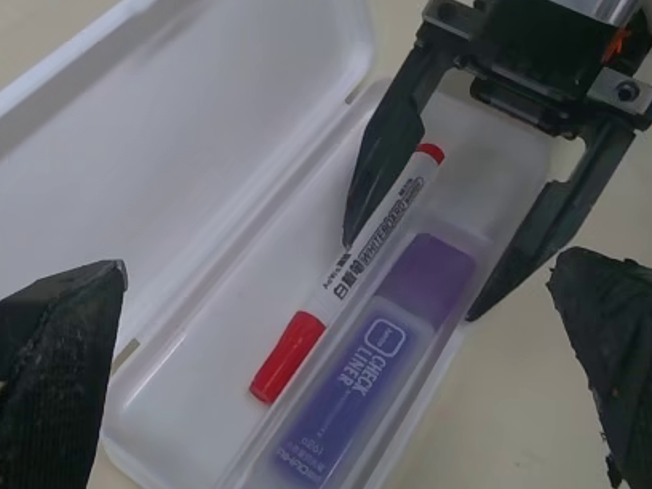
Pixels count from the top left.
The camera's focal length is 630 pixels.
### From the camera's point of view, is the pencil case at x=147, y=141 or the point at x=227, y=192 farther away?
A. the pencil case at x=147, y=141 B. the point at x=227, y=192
B. the point at x=227, y=192

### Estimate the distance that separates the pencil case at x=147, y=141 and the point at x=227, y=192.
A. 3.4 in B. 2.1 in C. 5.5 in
B. 2.1 in

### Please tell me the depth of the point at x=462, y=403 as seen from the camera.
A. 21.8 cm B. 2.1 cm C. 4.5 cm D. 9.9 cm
A. 21.8 cm

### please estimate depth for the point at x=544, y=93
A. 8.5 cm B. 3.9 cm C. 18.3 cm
C. 18.3 cm

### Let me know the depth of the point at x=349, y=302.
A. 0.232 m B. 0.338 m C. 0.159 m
A. 0.232 m

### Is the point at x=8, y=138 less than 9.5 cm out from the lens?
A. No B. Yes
A. No

